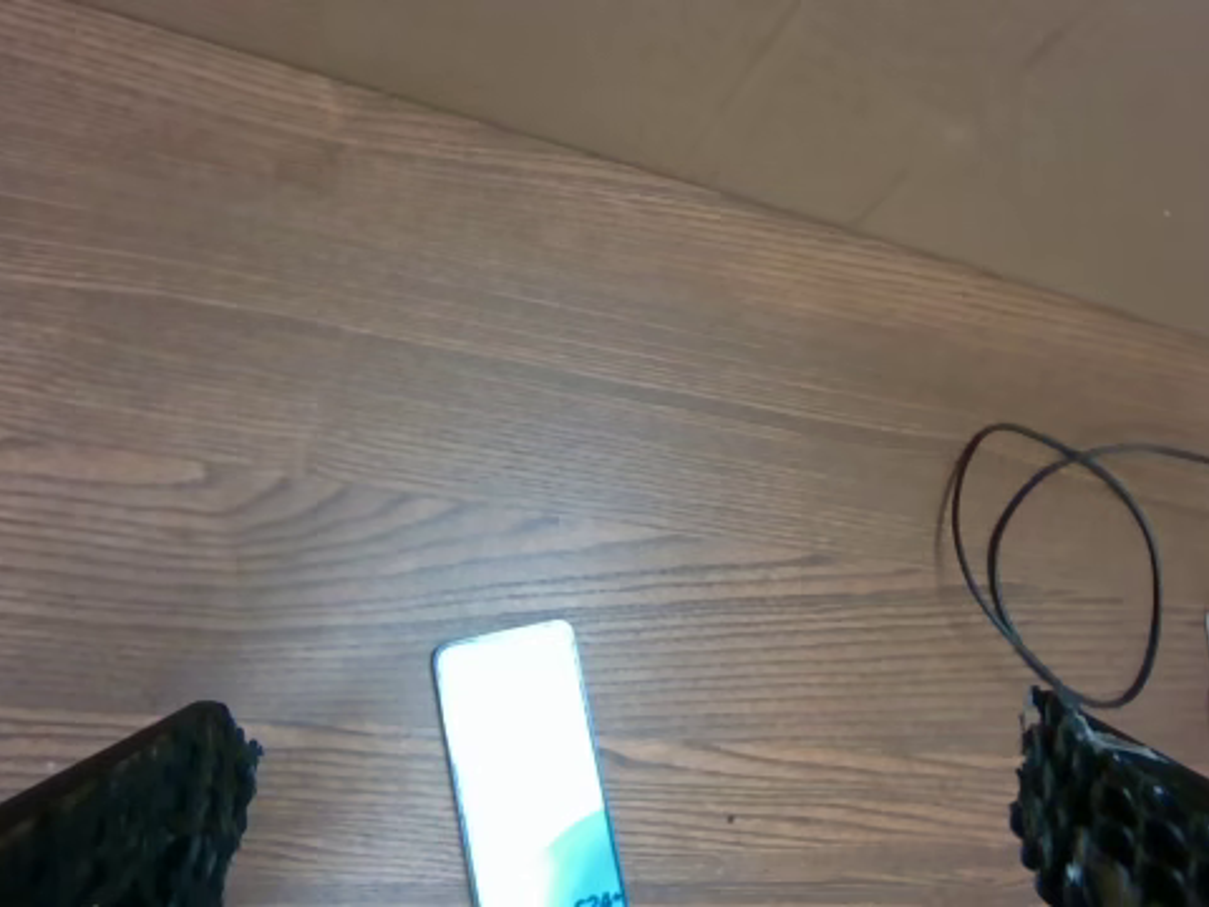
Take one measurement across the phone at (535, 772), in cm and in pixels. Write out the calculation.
True size ≈ 7.5 cm
Endpoints: (455, 788), (599, 761)
Size in the image = √((599 - 455)² + (788 - 761)²) = 147 px
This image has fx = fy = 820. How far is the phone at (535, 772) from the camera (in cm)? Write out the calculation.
Depth = focal length × true size / size in the image = 820 × 7.5 / 147 = 41.8 cm
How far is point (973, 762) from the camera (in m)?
0.533
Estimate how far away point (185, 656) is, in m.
0.388
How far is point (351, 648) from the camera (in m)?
0.415
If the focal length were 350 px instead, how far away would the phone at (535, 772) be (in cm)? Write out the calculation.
Depth = focal length × true size / size in the image = 350 × 7.5 / 147 = 17.9 cm
